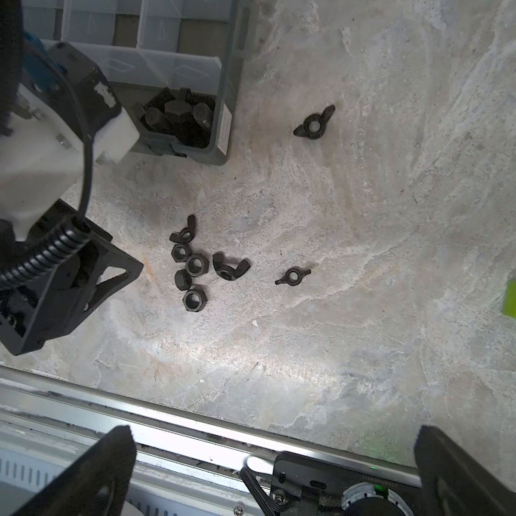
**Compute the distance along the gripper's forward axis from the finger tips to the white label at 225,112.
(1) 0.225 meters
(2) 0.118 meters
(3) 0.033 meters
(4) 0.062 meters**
1

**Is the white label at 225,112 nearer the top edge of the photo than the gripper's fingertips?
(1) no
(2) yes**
2

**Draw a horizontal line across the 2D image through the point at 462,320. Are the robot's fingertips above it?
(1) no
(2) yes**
1

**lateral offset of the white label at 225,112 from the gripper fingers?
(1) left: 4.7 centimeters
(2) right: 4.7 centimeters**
1

